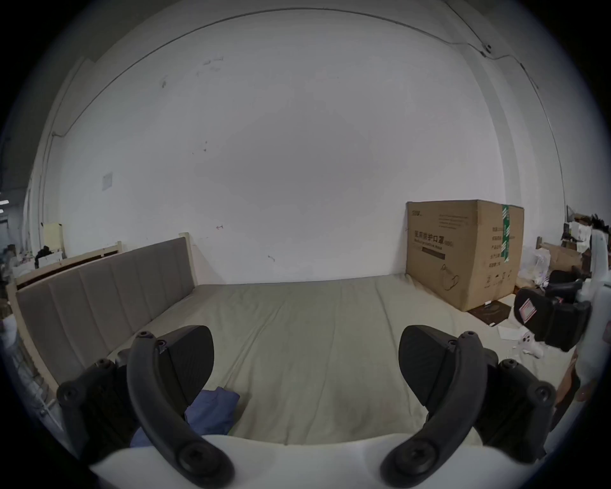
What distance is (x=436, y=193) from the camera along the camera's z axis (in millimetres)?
1060

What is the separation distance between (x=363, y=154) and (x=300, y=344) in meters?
1.09

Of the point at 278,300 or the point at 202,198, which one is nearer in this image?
the point at 278,300

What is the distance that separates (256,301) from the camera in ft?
2.94

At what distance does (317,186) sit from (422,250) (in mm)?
754

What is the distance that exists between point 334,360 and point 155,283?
912 mm

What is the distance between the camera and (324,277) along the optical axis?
3.812 ft

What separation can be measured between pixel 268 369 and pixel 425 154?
4.930ft

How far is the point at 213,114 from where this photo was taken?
94.8cm

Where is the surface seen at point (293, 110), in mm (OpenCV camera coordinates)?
(-82, -871, 961)

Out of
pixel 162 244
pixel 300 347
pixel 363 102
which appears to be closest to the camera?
pixel 300 347

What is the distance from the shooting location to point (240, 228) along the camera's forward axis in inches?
43.39

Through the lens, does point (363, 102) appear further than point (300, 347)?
Yes

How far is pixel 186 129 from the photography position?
3.141 feet

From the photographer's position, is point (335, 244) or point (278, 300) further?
point (335, 244)

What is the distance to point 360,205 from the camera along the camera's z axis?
3.564 ft

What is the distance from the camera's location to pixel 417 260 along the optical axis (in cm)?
101.7

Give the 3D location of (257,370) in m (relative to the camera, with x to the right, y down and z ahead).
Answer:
(-0.141, 0.365, 0.437)

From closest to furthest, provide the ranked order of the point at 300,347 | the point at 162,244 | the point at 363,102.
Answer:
the point at 300,347, the point at 162,244, the point at 363,102

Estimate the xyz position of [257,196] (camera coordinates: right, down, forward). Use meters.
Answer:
(-0.298, -0.299, 1.069)

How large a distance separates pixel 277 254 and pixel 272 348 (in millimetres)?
666

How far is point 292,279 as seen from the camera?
1.16 metres

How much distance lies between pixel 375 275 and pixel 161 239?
1.60 meters
